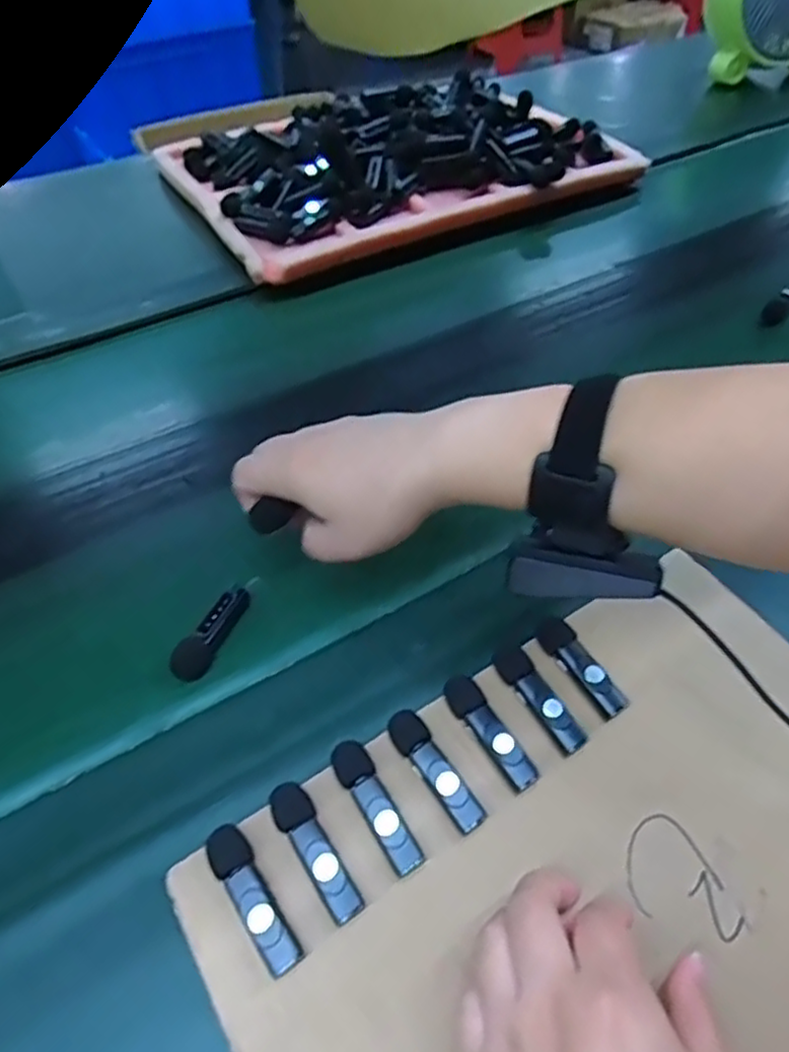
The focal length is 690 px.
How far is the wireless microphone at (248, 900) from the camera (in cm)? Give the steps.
Edges: (216, 829), (287, 972)
Physical size across the view ≈ 7.1 cm
Size in the image = √((287 - 216)² + (972 - 829)²) = 160 px
Distance = focal length × physical size / size in the image = 690 × 7.1 / 160 = 30.6 cm
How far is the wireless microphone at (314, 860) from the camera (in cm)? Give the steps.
Edges: (279, 786), (348, 921)
Physical size across the view ≈ 7.0 cm
Size in the image = √((348 - 279)² + (921 - 786)²) = 152 px
Distance = focal length × physical size / size in the image = 690 × 7.0 / 152 = 31.8 cm
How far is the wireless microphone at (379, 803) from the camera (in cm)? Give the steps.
Edges: (340, 744), (415, 870)
Physical size across the view ≈ 7.1 cm
Size in the image = √((415 - 340)² + (870 - 744)²) = 147 px
Distance = focal length × physical size / size in the image = 690 × 7.1 / 147 = 33.3 cm
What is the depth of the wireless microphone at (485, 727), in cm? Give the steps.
Edges: (450, 679), (528, 788)
Physical size across the view ≈ 6.9 cm
Size in the image = √((528 - 450)² + (788 - 679)²) = 134 px
Distance = focal length × physical size / size in the image = 690 × 6.9 / 134 = 35.5 cm
